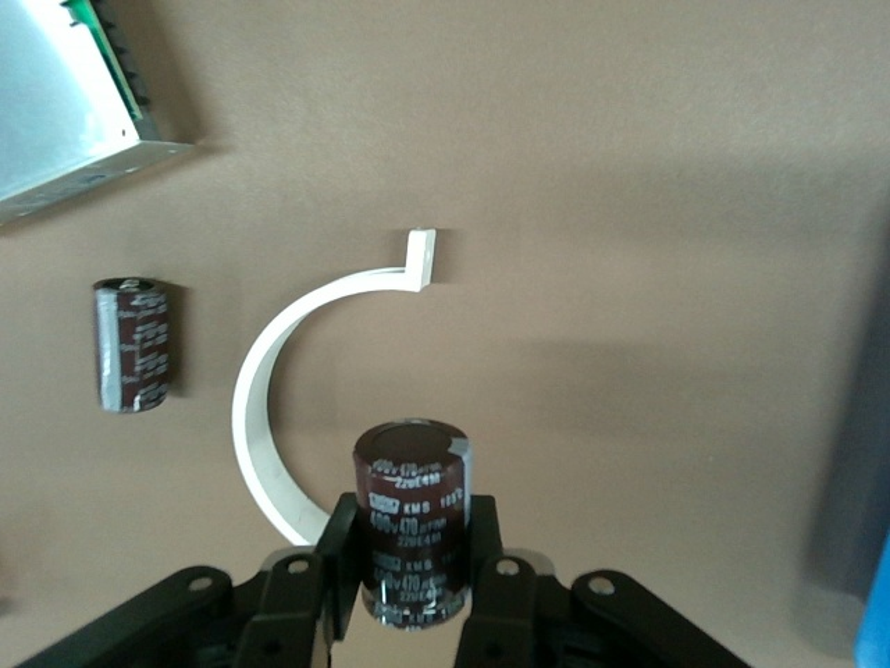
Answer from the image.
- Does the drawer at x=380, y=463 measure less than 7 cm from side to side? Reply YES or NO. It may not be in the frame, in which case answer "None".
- None
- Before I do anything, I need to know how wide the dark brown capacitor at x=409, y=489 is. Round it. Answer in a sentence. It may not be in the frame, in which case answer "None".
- The real width of the dark brown capacitor at x=409, y=489 is roughly 3 cm.
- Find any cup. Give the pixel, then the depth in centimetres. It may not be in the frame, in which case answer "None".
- None
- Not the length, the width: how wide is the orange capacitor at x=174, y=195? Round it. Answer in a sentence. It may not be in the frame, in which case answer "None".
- None
